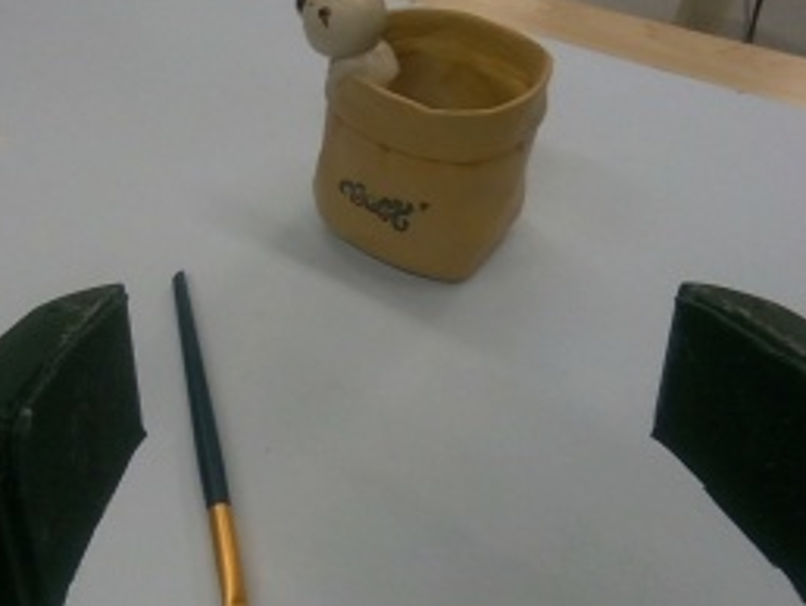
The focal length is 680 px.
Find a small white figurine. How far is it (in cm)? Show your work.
Position in the image: (342, 7)
Edge pixels: (307, 34), (385, 24)
Size in the image = √((385 - 307)² + (34 - 24)²) = 79 px
Real size ≈ 2.5 cm
Distance = focal length × real size / size in the image = 680 × 2.5 / 79 = 21.5 cm
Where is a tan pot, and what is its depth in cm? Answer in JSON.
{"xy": [429, 139], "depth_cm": 22.2}
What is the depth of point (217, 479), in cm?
21.3
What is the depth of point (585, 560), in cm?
19.8
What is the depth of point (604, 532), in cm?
20.3
